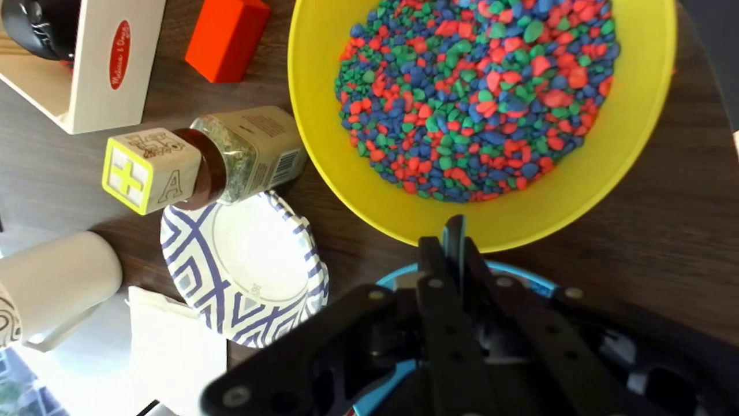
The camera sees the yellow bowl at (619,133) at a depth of 197 millimeters.
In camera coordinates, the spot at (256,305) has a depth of 377 millimeters.
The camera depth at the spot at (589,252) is 270 millimeters.
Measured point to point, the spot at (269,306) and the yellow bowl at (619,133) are 295 millimeters apart.
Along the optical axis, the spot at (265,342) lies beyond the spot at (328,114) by 91 millimeters.
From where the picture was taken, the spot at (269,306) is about 372 millimeters away.
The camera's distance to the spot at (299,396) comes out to 85 millimeters.
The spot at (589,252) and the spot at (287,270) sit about 231 millimeters from each other.
